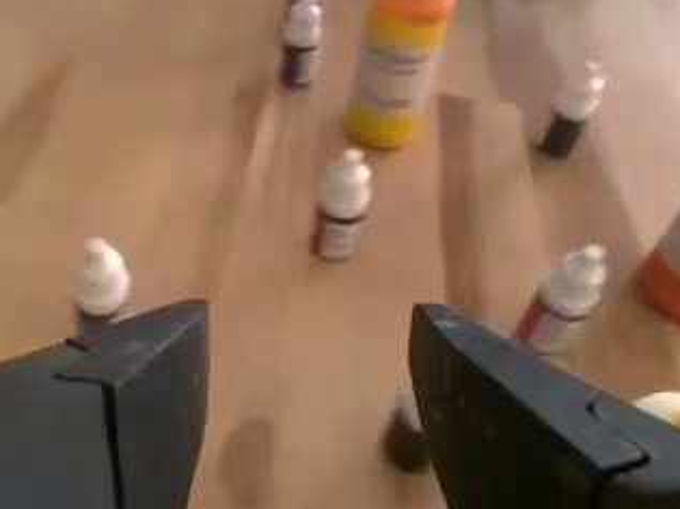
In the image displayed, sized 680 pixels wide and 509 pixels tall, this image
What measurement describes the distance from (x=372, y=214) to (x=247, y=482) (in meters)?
0.134

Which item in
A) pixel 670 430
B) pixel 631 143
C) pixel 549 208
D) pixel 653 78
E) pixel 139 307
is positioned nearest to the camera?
pixel 670 430

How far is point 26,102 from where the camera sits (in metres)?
0.326

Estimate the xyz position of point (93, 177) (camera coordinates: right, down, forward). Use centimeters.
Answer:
(-11.0, -3.4, 29.9)

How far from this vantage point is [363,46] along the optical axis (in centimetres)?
31.3

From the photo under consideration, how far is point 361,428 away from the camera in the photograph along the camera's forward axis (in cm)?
24.3

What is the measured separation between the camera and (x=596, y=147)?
37.1cm

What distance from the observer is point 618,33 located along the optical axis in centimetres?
45.7

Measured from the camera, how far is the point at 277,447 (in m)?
0.233

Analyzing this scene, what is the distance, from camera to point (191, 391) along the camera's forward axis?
0.090 m

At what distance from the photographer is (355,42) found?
40.6cm

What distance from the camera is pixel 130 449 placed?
0.065 metres

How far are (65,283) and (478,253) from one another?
17.1cm

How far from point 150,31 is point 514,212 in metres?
0.221

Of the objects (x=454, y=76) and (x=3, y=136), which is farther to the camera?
(x=454, y=76)

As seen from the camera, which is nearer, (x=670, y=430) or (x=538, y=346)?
(x=670, y=430)

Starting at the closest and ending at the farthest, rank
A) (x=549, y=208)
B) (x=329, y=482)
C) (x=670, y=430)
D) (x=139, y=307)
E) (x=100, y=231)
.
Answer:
(x=670, y=430) → (x=329, y=482) → (x=139, y=307) → (x=100, y=231) → (x=549, y=208)

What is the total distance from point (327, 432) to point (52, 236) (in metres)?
0.135

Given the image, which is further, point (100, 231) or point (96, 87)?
point (96, 87)

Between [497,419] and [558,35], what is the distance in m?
0.413

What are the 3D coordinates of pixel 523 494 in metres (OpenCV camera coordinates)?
(0.018, 0.024, 0.076)

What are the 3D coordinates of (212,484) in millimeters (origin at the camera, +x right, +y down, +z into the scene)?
(-41, 72, 221)

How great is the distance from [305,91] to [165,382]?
0.305 meters
